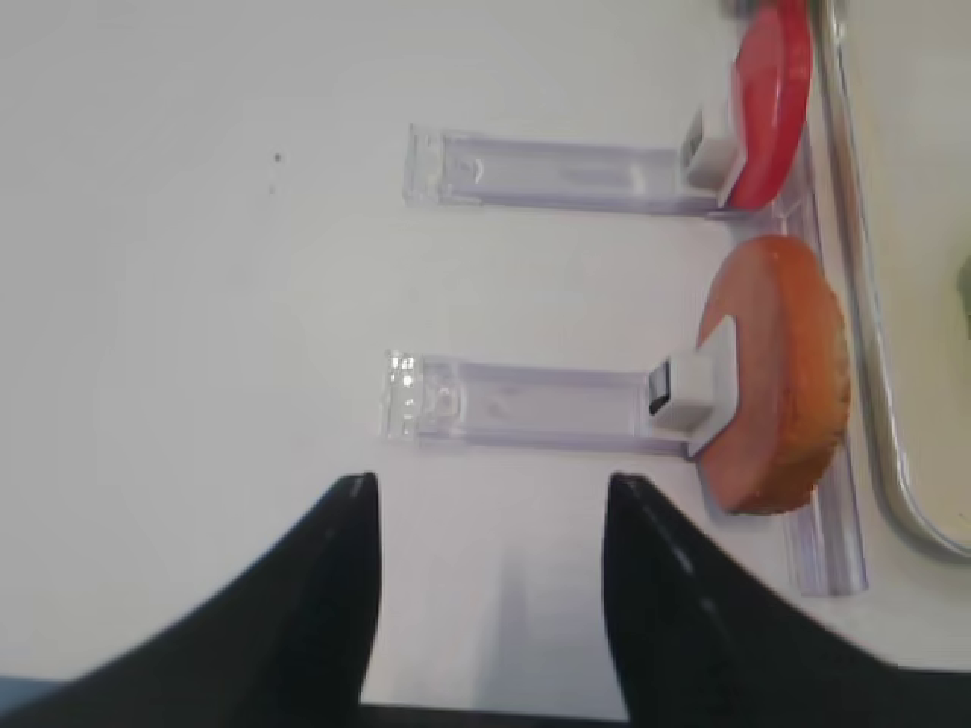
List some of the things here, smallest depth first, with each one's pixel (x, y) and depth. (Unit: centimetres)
- orange round sponge: [788, 426], 21.3 cm
- clear plastic rail: [824, 537], 29.0 cm
- red round disc: [774, 61], 29.3 cm
- clear plastic rail: [428, 398], 30.5 cm
- clear plastic rail: [445, 167], 34.9 cm
- beige tray: [895, 75], 37.5 cm

